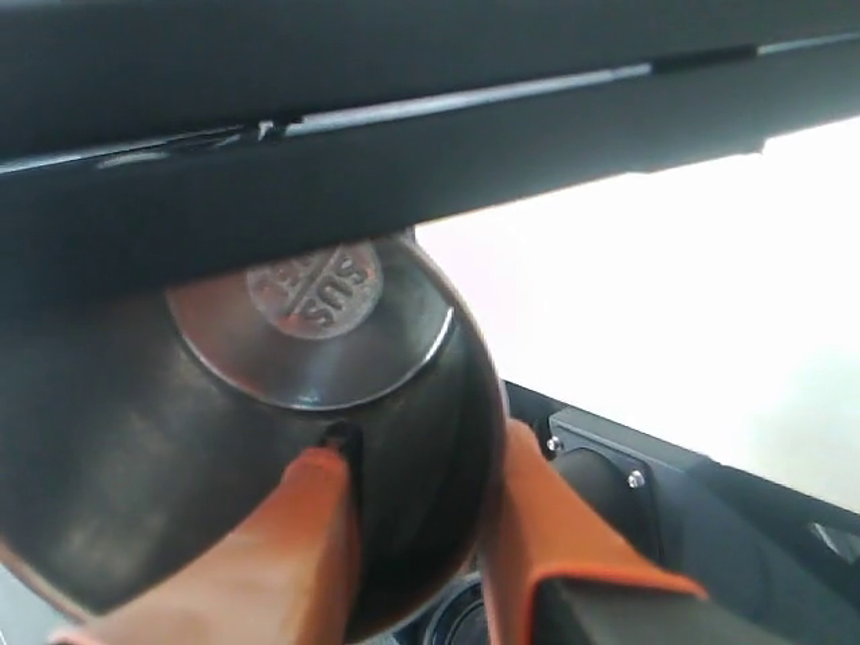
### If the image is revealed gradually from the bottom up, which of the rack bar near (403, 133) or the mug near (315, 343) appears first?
The mug

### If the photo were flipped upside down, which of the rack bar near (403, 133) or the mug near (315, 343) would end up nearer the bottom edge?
The rack bar

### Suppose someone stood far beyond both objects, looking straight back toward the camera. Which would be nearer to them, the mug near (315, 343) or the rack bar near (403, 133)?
The mug

